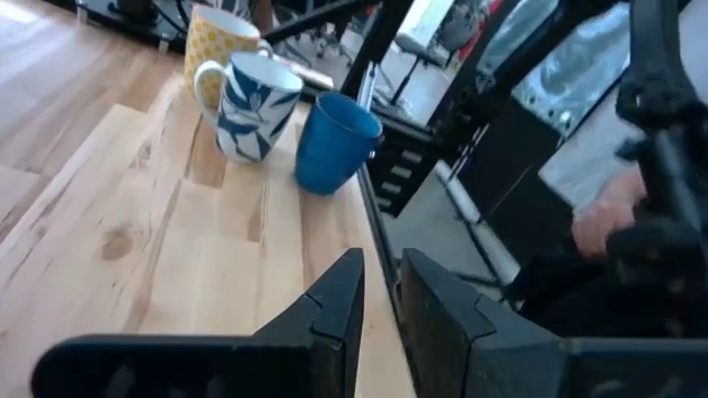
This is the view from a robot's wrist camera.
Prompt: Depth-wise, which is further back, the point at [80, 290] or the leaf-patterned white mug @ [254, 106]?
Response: leaf-patterned white mug @ [254, 106]

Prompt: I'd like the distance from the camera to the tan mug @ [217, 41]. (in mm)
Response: 448

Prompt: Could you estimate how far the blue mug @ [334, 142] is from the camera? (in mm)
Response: 409

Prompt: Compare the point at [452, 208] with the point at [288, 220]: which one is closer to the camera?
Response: point at [288, 220]

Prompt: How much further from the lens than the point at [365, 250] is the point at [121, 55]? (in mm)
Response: 75

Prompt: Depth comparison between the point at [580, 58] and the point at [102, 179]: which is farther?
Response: point at [580, 58]

